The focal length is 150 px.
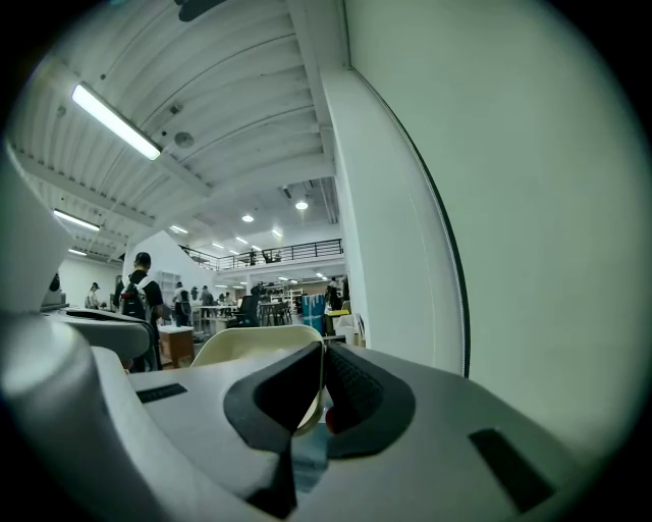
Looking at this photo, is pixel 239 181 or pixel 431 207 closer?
pixel 431 207

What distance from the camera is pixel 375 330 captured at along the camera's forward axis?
312 millimetres

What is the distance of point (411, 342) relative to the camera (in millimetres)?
295

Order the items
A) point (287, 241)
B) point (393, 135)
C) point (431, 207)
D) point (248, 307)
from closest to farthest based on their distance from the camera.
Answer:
point (431, 207) → point (393, 135) → point (248, 307) → point (287, 241)

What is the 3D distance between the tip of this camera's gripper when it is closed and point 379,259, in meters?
0.28

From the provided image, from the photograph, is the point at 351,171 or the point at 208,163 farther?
the point at 208,163

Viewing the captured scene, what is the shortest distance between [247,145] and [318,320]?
3.09 m

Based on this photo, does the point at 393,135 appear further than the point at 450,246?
Yes

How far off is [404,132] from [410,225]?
1.166ft

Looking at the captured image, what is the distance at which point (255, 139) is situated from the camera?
141.1cm

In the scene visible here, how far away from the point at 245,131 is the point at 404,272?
6.693 ft

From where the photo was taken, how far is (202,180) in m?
1.78

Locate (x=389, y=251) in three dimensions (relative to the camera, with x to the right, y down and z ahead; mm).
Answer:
(149, -28, 343)

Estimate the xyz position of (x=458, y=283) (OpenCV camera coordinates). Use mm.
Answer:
(306, 48, 285)

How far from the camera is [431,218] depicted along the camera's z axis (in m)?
0.34

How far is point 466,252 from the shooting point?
0.858 feet

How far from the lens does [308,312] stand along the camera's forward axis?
2941 mm

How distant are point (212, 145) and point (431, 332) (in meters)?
2.44

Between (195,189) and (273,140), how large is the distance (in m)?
1.38

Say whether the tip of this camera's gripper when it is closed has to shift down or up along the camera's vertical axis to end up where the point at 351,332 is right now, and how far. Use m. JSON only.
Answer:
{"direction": "down", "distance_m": 0.690}

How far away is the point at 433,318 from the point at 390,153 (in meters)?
0.48

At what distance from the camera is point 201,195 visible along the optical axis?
1844 mm

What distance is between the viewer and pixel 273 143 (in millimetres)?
1527

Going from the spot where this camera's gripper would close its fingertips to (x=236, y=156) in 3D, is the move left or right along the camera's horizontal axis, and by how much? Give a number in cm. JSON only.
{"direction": "left", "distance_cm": 115.4}

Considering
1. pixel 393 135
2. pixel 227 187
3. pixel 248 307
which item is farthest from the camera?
pixel 248 307

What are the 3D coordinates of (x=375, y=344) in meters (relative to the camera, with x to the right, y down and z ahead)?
(0.109, 0.179, 0.306)

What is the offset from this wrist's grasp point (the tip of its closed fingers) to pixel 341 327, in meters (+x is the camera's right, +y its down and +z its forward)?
(0.176, 0.648, 1.468)
